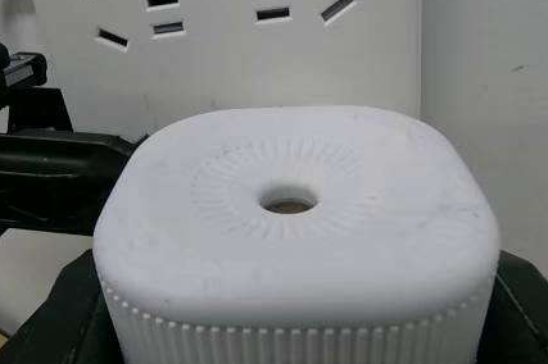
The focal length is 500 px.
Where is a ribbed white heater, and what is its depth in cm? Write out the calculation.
Location: (297, 258)
Opposite edges: (108, 301), (487, 301)
Size in pixels = 487 - 108 = 379 px
True size ≈ 4.9 cm
Distance from the camera = focal length × true size / size in pixels = 500 × 4.9 / 379 = 6.5 cm
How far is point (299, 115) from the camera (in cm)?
9.3
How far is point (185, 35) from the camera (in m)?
0.11
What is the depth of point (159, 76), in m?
0.12
